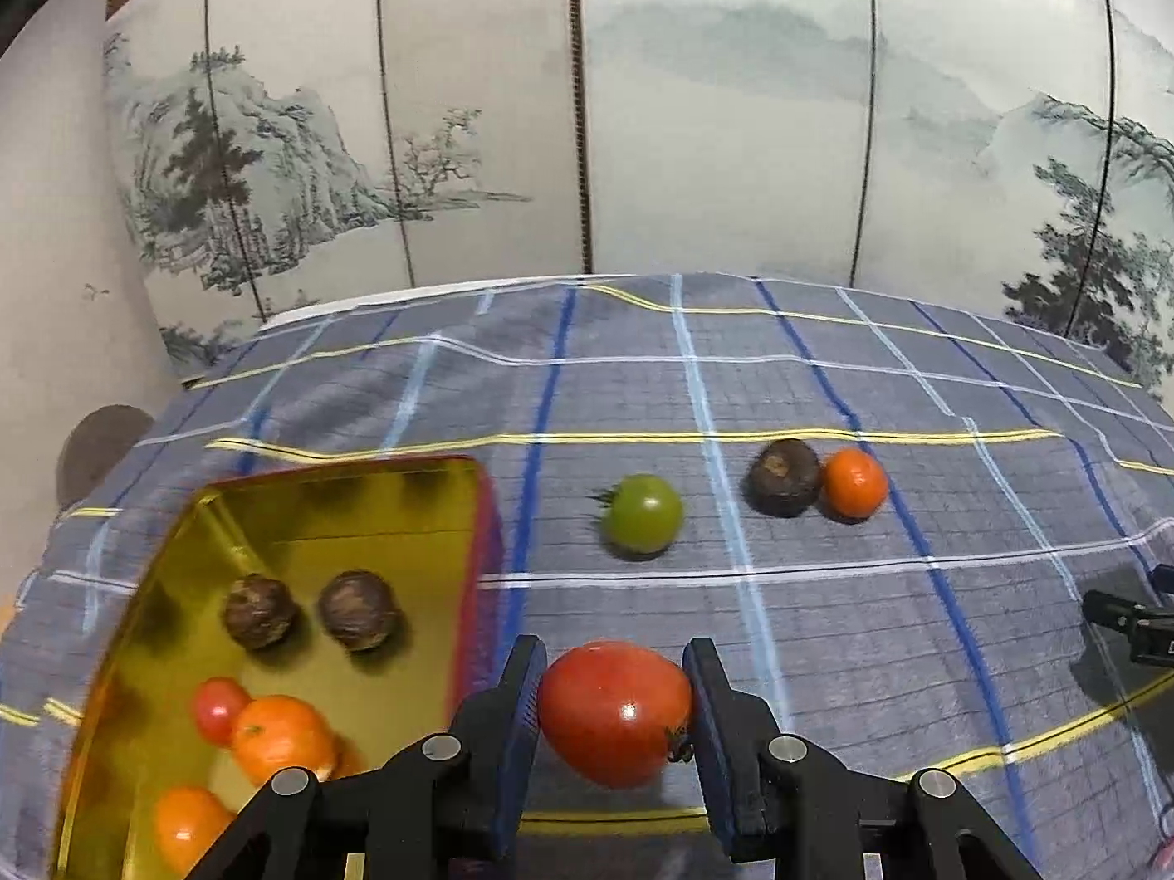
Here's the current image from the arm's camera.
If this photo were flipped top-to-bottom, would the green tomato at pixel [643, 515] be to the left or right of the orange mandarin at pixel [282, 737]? right
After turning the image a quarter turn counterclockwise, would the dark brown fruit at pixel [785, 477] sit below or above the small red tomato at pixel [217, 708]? above
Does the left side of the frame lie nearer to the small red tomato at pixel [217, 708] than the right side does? yes
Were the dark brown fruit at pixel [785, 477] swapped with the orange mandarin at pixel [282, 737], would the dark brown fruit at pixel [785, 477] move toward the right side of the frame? no
